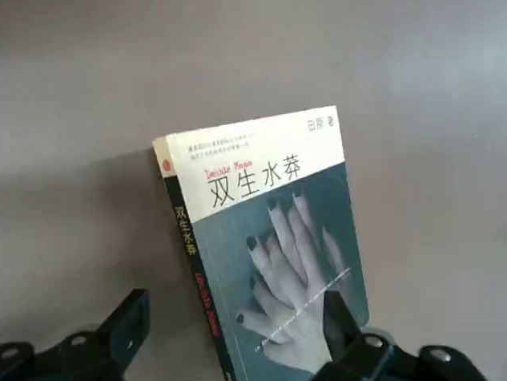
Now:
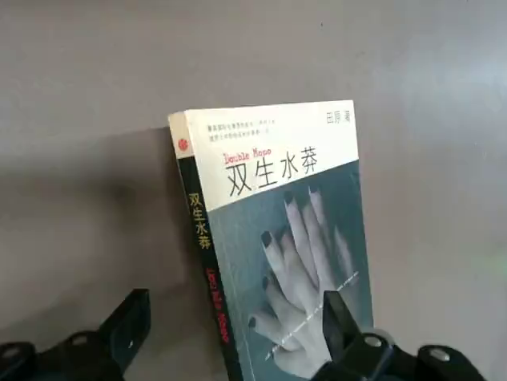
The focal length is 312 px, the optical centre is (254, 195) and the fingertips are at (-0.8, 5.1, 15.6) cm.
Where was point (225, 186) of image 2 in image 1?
[208, 198]
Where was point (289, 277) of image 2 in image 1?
[276, 276]
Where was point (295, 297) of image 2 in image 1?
[284, 295]
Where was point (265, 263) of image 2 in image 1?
[251, 265]
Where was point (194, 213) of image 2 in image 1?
[180, 224]
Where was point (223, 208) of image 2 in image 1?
[207, 218]
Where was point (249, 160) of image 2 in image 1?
[230, 173]
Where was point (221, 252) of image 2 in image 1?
[206, 257]
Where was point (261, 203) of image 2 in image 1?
[245, 211]
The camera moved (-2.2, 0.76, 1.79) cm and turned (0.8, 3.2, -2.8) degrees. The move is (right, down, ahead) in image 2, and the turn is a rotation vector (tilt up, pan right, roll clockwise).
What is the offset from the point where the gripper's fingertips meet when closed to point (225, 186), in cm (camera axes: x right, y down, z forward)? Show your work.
Same point in image 1: (208, 198)
Lens distortion: small
Without the rotation = (208, 198) rotated by (-0.8, -3.2, 2.8) degrees = (190, 200)
Parallax in x = 190 − 225 = -35 px
Pixels from centre = 190 − 254 = -64 px
Depth = (focal length × move right − pixels from centre × move ahead) / parallax = (312 × (-2.2) − (-64) × 1.79) / (-35) = (-686.4 − (-114.56)) / (-35) = -571.84 / (-35) = 16.3 cm
Right of the camera = (x − centre x) × depth / focal length = (225 − 254) × 16.3 / 312 = -1.5 cm
Down from the camera = (y − centre y) × depth / focal length = (186 − 195) × 16.3 / 312 = -0.5 cm
From the fingertips = (right, down, depth) − fingertips = (-1.5, -0.5, 16.3) − (-0.8, 5.1, 15.6) = (-0.7, -5.6, 0.7) cm
Between the fingers? no
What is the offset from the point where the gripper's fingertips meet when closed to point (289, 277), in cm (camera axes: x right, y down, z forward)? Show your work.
Same point in image 1: (276, 276)
Lens distortion: small
Without the rotation = (276, 276) rotated by (-0.8, -3.2, 2.8) degrees = (255, 281)
Parallax in x = 255 − 289 = -34 px
Pixels from centre = 255 − 254 = 1 px
Depth = (focal length × move right − pixels from centre × move ahead) / parallax = (312 × (-2.2) − 1 × 1.79) / (-34) = (-686.4 − 1.79) / (-34) = -688.19 / (-34) = 20.2 cm
Right of the camera = (x − centre x) × depth / focal length = (289 − 254) × 20.2 / 312 = 2.3 cm
Down from the camera = (y − centre y) × depth / focal length = (277 − 195) × 20.2 / 312 = 5.3 cm
From the fingertips = (right, down, depth) − fingertips = (2.3, 5.3, 20.2) − (-0.8, 5.1, 15.6) = (3.1, 0.2, 4.6) cm
Between the fingers? no
